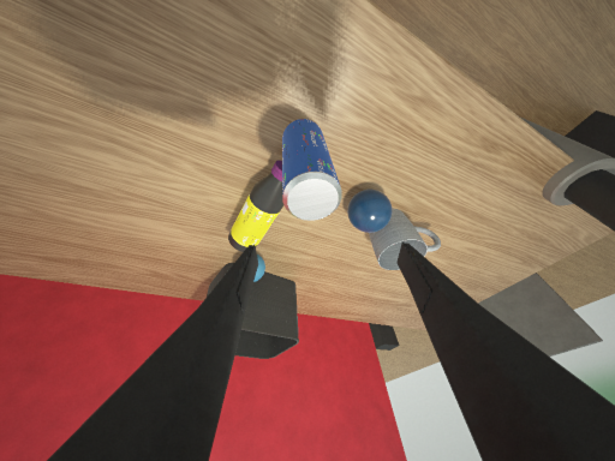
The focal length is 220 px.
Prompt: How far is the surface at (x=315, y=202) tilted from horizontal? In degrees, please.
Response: 0

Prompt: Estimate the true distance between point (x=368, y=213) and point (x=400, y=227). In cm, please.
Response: 7

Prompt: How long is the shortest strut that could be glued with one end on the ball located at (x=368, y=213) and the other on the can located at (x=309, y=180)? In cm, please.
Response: 8

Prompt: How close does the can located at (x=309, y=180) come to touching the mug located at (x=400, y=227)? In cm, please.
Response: 16

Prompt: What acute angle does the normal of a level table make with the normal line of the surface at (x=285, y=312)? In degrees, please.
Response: 90

